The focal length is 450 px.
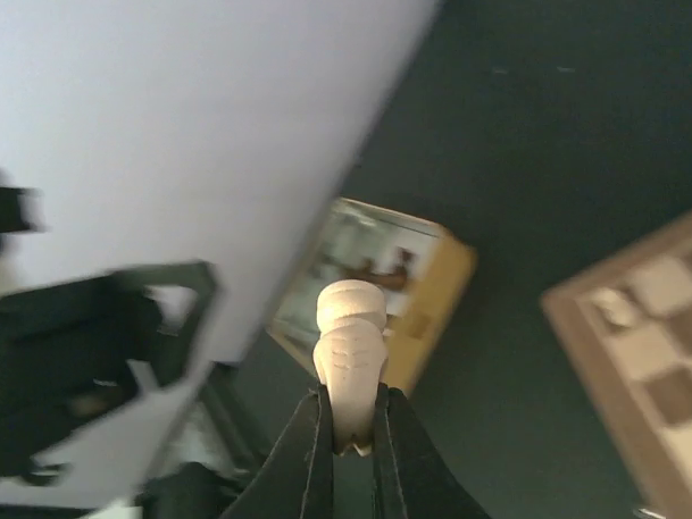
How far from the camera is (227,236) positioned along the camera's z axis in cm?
67.3

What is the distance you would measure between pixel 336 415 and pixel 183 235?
1.997ft

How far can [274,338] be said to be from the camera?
613 mm

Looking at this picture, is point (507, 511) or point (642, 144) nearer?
point (507, 511)

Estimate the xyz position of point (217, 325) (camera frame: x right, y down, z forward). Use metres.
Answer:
(-0.204, 0.105, 0.703)

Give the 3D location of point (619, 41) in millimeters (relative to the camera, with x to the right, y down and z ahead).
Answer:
(249, -199, 405)

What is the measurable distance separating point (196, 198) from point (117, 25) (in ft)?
0.756

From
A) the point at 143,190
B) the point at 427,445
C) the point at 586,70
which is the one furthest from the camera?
the point at 143,190

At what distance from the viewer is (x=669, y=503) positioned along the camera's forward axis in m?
0.238

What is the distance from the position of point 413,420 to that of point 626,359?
26.4cm

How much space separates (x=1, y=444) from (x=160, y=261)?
48.8 centimetres

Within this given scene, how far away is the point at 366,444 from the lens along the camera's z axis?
83 mm

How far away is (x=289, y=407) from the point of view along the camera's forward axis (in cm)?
53.3

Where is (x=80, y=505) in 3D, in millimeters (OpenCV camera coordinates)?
(-409, 379, 668)

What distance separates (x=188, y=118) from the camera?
23.58 inches

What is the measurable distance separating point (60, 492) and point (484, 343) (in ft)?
2.180

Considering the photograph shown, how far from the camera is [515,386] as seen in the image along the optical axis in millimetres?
346

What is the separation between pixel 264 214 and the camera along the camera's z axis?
69.4 centimetres

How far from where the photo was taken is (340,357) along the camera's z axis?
90 millimetres

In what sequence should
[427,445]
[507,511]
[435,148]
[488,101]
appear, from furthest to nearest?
[435,148] > [488,101] > [507,511] > [427,445]

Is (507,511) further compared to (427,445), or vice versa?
(507,511)

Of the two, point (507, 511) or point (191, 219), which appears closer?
point (507, 511)

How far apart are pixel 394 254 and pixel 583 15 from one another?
1.011 ft
